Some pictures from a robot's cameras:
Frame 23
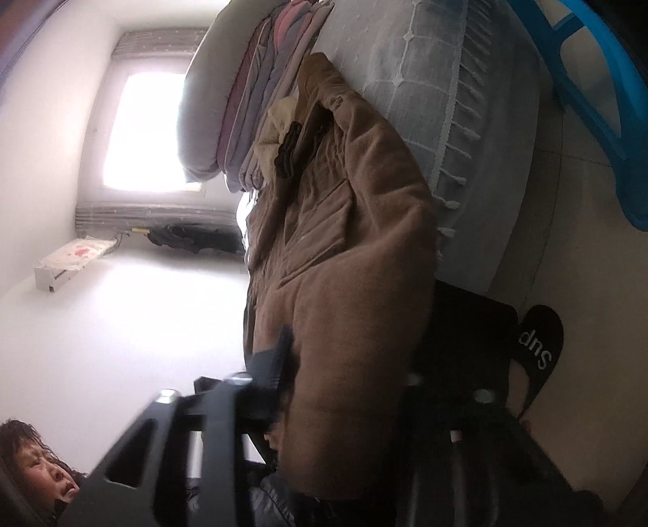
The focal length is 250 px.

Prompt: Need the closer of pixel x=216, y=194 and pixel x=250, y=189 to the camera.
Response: pixel x=250, y=189

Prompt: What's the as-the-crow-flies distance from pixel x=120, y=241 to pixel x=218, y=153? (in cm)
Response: ~225 cm

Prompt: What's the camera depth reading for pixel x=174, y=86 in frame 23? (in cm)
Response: ~163 cm

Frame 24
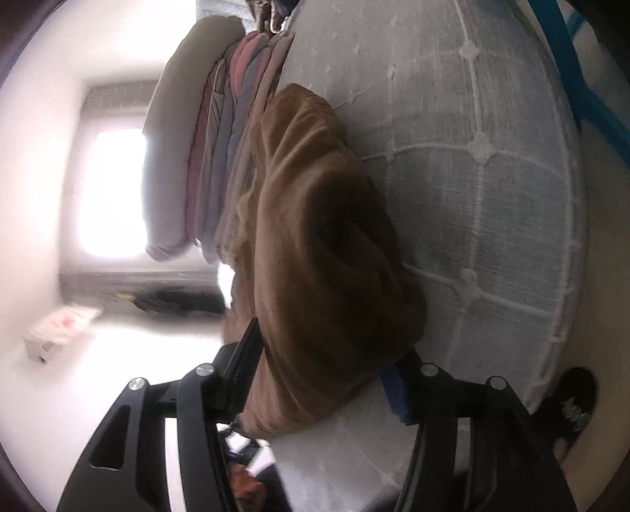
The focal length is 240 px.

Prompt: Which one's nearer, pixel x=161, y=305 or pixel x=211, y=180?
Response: pixel x=211, y=180

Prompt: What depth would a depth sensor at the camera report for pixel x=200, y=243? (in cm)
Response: ~89 cm

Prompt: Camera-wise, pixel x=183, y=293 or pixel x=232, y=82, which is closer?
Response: pixel x=232, y=82

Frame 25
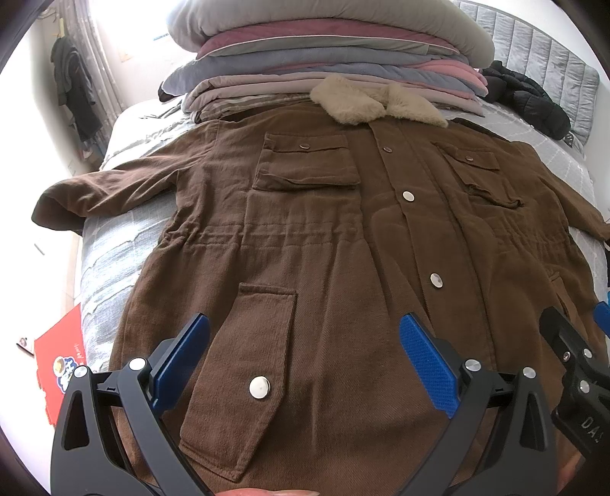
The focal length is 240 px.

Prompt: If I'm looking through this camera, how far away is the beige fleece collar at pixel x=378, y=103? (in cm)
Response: ~36 cm

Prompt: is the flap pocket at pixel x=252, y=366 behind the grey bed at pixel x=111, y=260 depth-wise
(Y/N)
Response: N

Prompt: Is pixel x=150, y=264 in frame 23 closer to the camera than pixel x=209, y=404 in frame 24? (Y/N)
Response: N

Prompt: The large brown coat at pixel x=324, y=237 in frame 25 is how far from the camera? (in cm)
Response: ~21 cm

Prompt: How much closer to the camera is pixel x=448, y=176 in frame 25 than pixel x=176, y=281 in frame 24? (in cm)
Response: 193 cm

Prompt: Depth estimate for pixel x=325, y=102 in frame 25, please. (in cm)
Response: ~37 cm

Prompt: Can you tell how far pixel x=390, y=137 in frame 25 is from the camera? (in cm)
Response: ~33 cm

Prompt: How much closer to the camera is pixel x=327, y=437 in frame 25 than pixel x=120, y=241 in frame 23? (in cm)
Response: 203 cm

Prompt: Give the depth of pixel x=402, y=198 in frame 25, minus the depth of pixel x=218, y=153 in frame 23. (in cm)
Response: -69 cm

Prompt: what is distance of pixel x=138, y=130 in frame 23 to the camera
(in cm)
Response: ~171 cm

